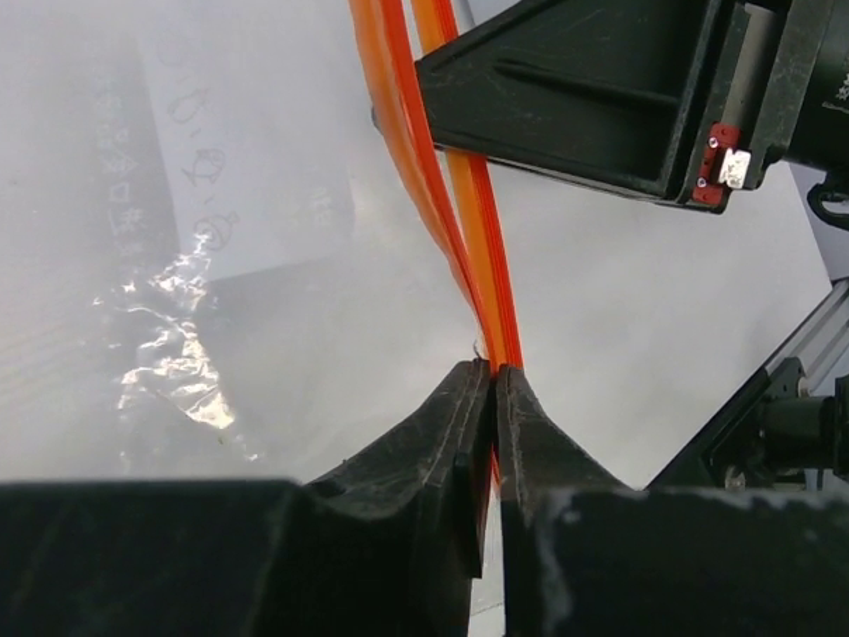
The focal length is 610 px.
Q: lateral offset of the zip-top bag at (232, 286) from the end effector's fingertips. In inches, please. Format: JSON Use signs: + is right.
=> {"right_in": -5.0}
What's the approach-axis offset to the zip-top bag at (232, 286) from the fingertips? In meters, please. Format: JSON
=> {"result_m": 0.103}
